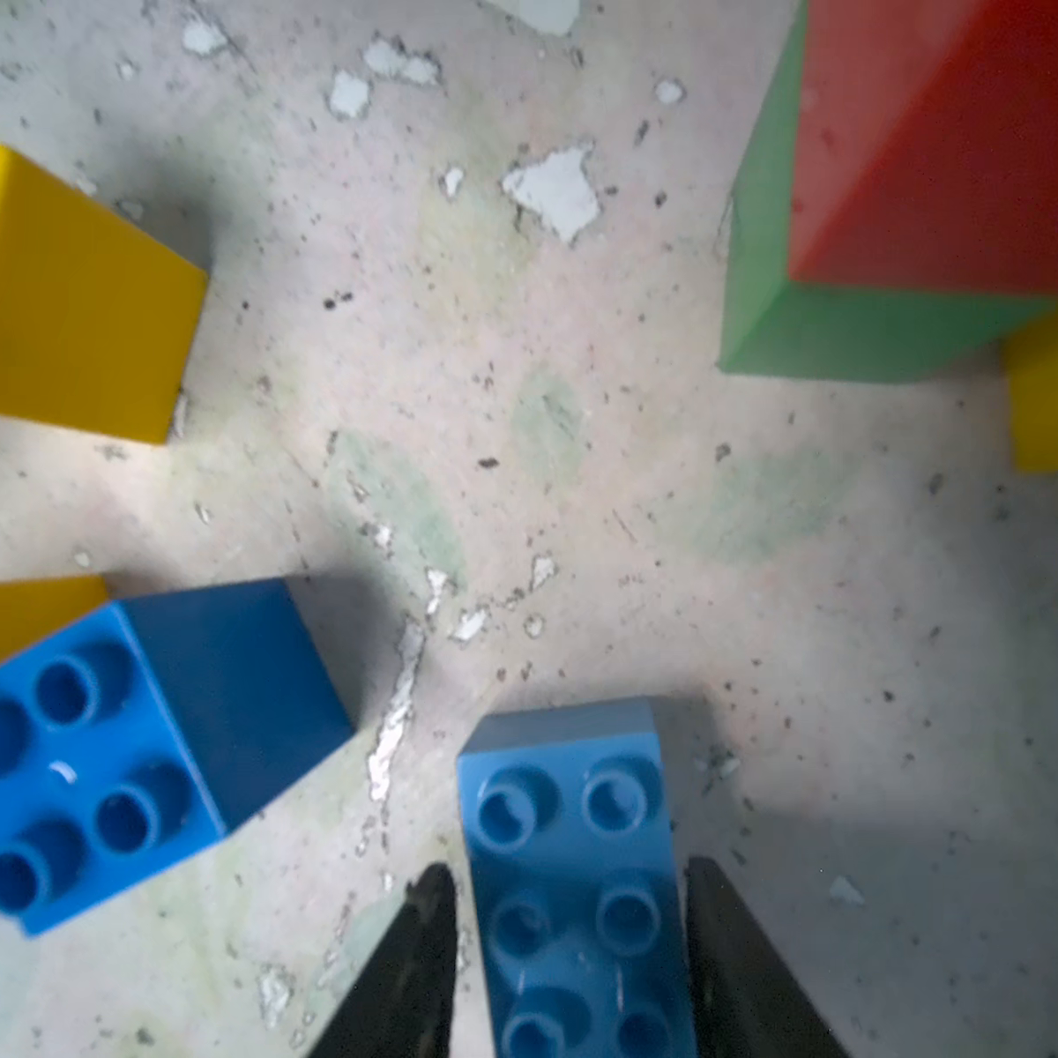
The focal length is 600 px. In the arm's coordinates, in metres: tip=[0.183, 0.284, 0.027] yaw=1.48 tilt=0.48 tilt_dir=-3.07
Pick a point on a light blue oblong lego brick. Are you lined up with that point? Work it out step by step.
Light blue oblong lego brick: pixel (571, 825)
Going straight down, the gripper lands at: (560, 888)
Error right in the picture ≈ 0.003 m
Error up in the picture ≈ 0.013 m
Picture right, in the arm's axes = (cos(yaw), sin(yaw)) = (cos(1.48), sin(1.48)) = (0.091, 0.996)
Picture up, in the arm's axes = (-sin(yaw), cos(yaw)) = (-0.996, 0.091)
Move = error right * picture right + error up * picture up = 0.003 * (0.091, 0.996) + 0.013 * (-0.996, 0.091) = (-0.013, 0.004) m
New position = tip + move = (0.183, 0.284) + (-0.013, 0.004) = (0.170, 0.288) m
Length of the move = sqrt((-0.013)^2 + 0.004^2) = 0.014 m
Lined up (within 0.02 m)? 0.014 < 0.02, so yes
